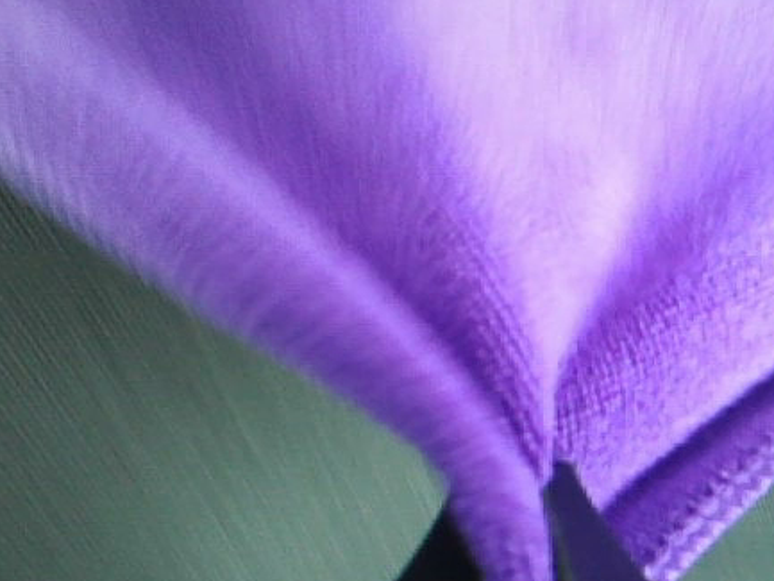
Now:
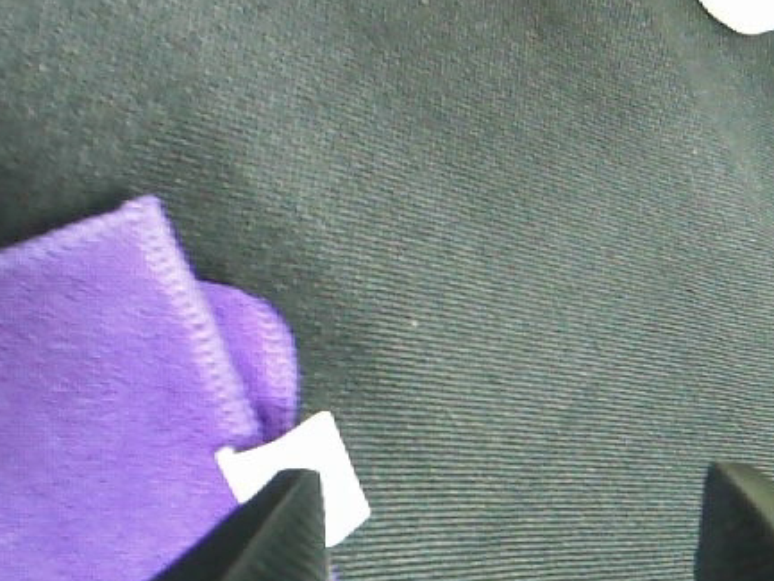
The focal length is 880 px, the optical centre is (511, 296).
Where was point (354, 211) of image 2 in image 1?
out of view
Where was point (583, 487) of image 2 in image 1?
out of view
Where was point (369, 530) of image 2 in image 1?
out of view
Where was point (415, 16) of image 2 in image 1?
out of view
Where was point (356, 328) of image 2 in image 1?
out of view
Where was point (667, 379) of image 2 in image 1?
out of view
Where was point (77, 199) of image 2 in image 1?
out of view
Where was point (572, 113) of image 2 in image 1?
out of view
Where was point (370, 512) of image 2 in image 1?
out of view
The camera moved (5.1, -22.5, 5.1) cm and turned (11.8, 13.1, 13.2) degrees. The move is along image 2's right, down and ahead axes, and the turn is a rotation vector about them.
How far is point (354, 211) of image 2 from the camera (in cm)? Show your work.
In image 1: out of view, so can't triangulate
Depth ≈ 22.9 cm
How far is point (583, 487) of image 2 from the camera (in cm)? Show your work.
In image 1: out of view, so can't triangulate
Depth ≈ 27.2 cm
